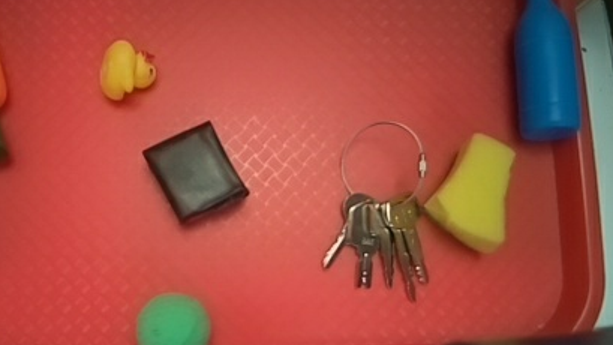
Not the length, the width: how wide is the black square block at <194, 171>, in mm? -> 40 mm
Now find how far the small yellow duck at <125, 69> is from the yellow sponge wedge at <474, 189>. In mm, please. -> 220 mm
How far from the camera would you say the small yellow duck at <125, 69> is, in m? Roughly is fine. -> 0.29 m
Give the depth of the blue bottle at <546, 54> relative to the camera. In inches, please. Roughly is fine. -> 12 in
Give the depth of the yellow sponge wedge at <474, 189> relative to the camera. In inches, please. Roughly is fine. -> 12 in
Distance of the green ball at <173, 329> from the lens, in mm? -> 268 mm
